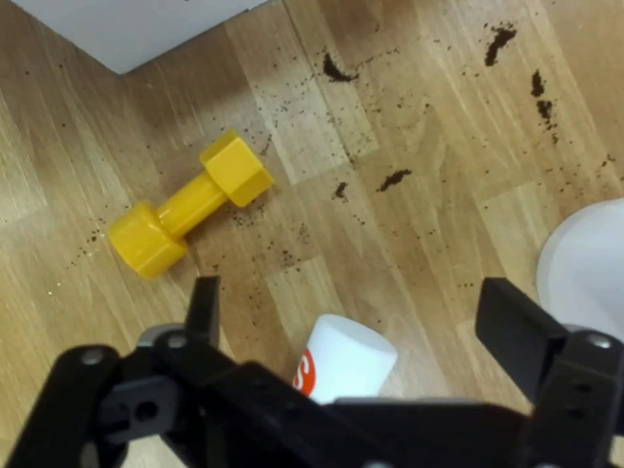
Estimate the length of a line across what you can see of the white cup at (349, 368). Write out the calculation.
Physical size ~ 3.3 cm
Edge pixels: (306, 347), (382, 385)
Size in pixels = sqrt((382 - 306)**2 + (385 - 347)**2) = 85 px
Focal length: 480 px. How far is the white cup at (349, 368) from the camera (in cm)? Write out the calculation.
Distance from the camera = focal length * physical size / size in pixels = 480 * 3.3 / 85 = 18.6 cm
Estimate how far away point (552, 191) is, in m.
0.20
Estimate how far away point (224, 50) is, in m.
0.21
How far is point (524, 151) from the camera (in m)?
0.20
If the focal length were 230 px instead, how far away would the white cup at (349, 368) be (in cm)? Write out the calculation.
Distance from the camera = focal length * physical size / size in pixels = 230 * 3.3 / 85 = 8.9 cm
